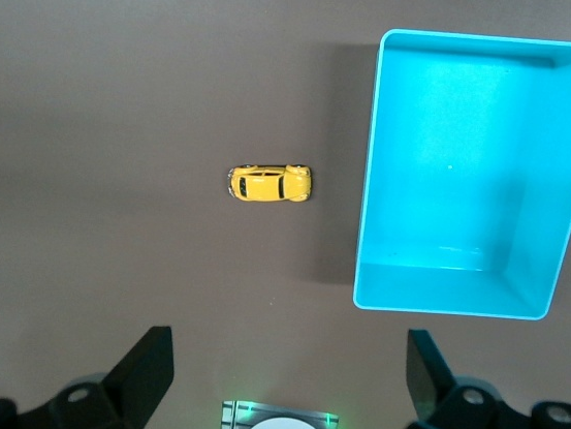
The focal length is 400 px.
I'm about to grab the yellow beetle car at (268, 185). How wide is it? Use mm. Best guess: 48 mm.
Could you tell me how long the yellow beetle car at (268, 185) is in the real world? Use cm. About 10.9 cm.
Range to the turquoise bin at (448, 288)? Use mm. Estimated at 525 mm.
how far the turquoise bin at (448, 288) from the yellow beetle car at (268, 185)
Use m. Just about 0.272 m.
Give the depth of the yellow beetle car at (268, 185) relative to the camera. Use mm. Roughly 513 mm from the viewpoint.
